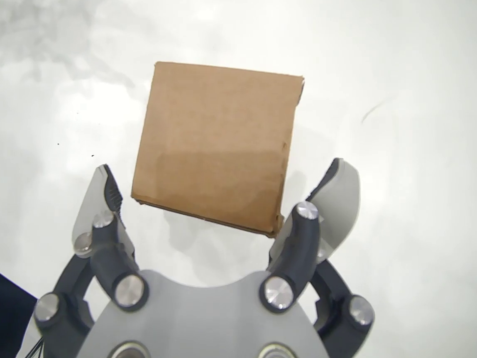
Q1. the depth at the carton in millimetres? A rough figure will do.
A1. 101

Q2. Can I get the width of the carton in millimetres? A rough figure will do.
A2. 76

